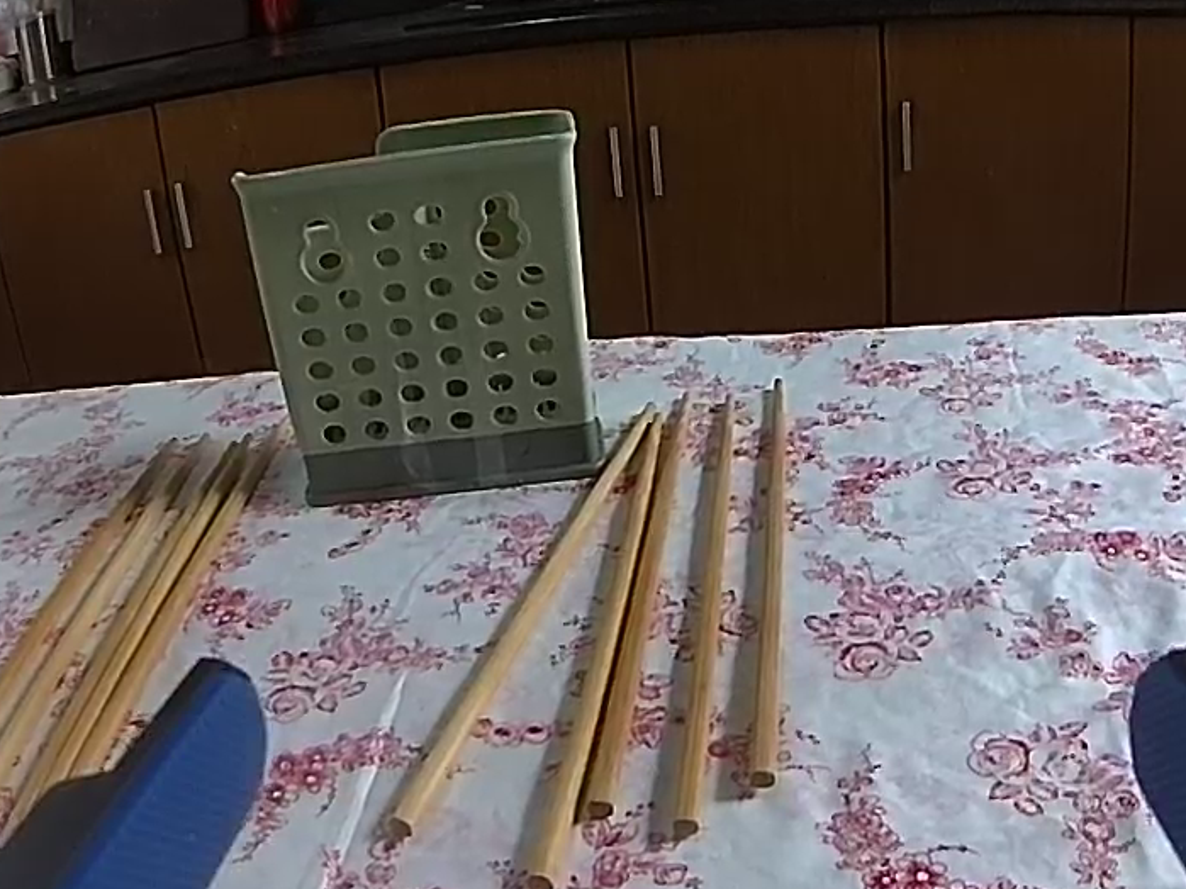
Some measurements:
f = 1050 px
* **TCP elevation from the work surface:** 12.0 centimetres
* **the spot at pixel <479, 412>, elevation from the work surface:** 3.2 centimetres
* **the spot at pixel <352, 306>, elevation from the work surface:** 8.3 centimetres
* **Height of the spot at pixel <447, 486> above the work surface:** 0.0 centimetres
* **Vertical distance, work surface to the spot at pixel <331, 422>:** 3.4 centimetres
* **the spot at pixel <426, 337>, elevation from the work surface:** 6.7 centimetres
